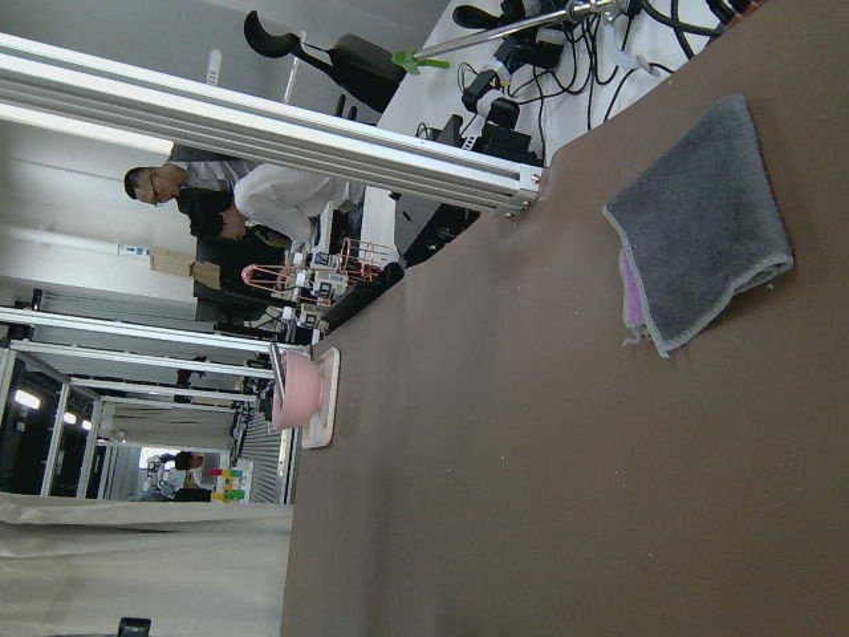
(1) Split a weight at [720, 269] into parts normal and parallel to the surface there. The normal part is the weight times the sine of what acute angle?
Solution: Approximately 81 deg
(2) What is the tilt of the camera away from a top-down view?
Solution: Approximately 71 deg
